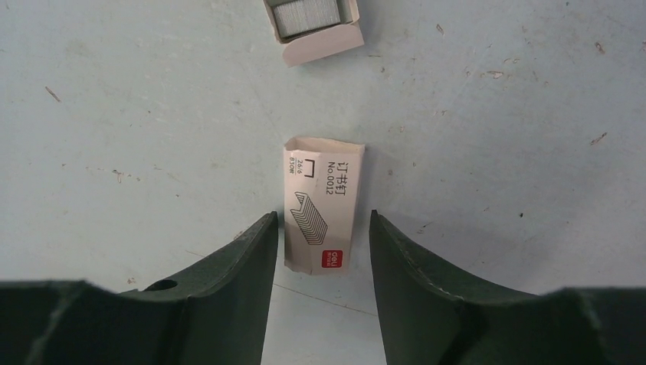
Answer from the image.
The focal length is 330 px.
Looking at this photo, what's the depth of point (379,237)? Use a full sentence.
From the lens, point (379,237) is about 11.9 centimeters away.
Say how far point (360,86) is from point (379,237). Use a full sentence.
The distance separating point (360,86) and point (379,237) is roughly 6.0 centimeters.
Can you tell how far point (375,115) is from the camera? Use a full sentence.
Along the camera's viewing axis, point (375,115) is 13.5 centimeters out.
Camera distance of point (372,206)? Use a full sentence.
The distance from the camera to point (372,206) comes out to 15.0 centimeters.
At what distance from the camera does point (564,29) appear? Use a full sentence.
The z-distance from the camera to point (564,29) is 12.2 centimeters.
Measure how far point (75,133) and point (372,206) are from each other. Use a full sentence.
A string stretched from point (75,133) to point (372,206) would measure 13.2 centimeters.
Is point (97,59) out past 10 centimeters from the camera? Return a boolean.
True
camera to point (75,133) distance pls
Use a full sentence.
Point (75,133) appears at a camera distance of 13.9 centimeters.
